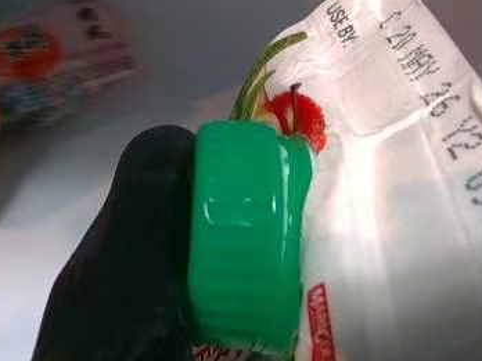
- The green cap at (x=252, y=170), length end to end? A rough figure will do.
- About 28mm.
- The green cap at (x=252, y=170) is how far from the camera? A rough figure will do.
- About 68mm.
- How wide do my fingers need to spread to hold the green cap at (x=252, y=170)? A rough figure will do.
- About 13mm.
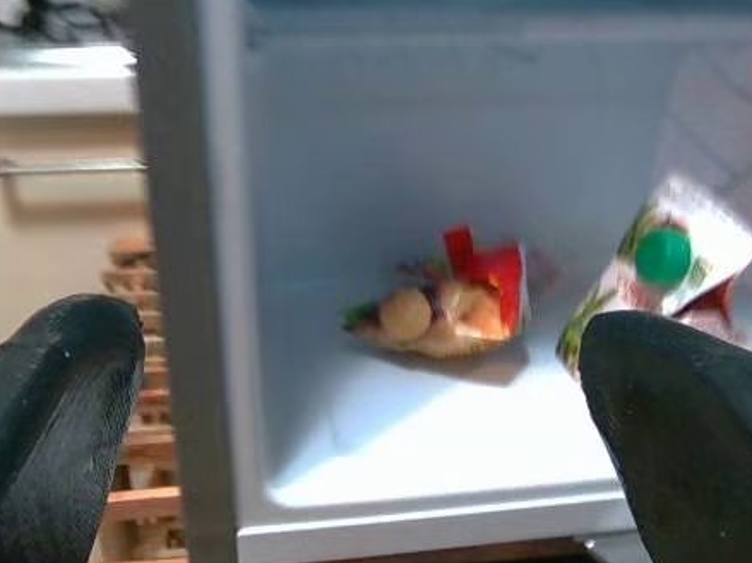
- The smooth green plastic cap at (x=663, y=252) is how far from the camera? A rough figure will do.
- About 335mm.
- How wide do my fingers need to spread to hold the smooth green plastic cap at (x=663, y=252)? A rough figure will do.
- About 28mm.
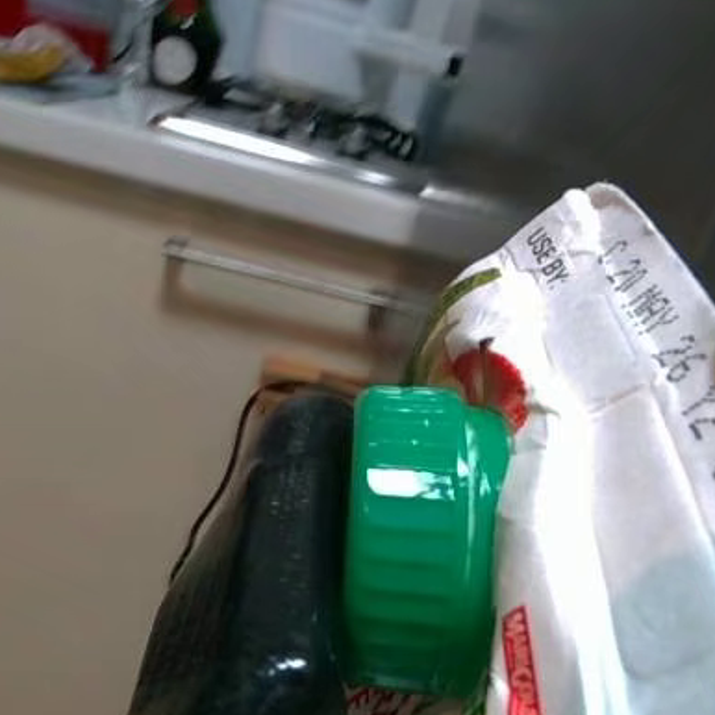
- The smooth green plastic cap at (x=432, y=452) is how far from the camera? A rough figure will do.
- About 68mm.
